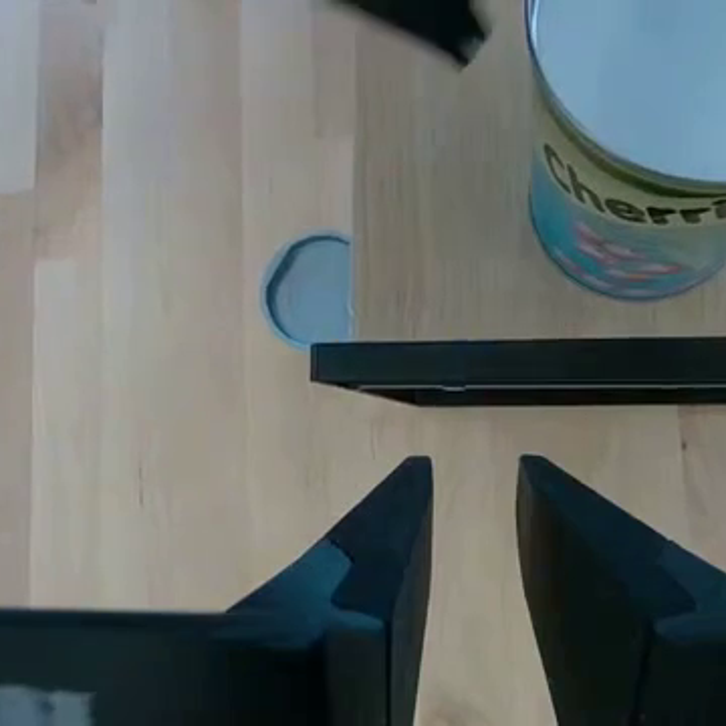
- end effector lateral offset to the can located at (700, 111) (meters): right: 0.042
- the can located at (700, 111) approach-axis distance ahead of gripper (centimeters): 2.8
